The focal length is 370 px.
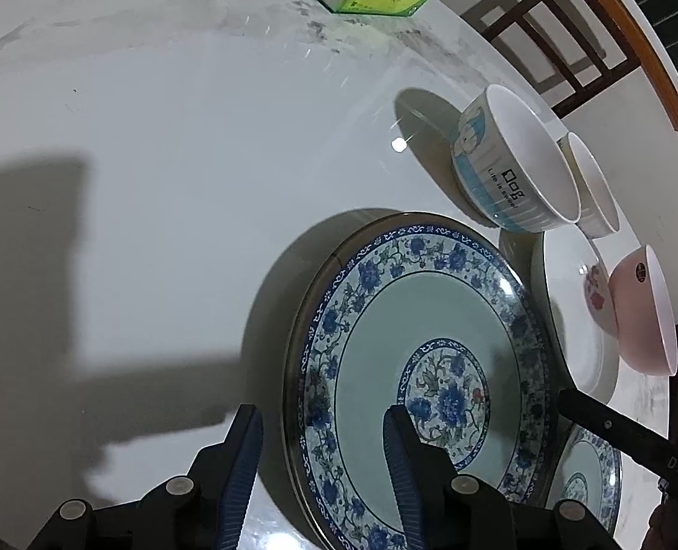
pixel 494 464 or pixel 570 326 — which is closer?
pixel 494 464

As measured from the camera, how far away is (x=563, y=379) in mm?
221

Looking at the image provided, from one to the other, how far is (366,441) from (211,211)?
123 mm

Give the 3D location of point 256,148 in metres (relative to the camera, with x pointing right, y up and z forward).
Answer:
(-0.042, 0.066, 0.180)

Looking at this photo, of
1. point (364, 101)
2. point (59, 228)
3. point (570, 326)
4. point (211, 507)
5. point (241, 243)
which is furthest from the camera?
point (570, 326)

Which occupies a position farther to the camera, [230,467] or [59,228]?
[59,228]

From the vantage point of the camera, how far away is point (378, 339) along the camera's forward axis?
171 millimetres

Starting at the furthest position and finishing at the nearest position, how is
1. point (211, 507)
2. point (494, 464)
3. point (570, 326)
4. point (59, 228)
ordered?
point (570, 326)
point (494, 464)
point (59, 228)
point (211, 507)

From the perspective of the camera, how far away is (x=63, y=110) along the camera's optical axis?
13.2 cm

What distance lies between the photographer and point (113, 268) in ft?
0.417

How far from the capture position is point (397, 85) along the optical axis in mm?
271

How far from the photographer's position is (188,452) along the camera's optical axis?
0.119m

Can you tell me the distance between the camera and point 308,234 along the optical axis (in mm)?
178

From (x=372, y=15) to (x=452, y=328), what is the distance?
0.312 meters

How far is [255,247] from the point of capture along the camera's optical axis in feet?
0.531

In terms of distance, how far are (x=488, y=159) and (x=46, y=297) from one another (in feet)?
0.786

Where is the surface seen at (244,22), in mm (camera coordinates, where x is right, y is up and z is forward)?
(-63, 181, 212)

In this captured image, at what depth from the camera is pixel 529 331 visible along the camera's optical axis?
0.224 m

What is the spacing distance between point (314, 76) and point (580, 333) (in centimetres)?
31.8

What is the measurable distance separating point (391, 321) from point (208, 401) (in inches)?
3.67

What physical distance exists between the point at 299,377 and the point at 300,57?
0.691ft

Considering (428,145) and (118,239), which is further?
(428,145)

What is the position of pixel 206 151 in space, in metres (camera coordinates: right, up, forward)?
(-0.063, 0.061, 0.165)
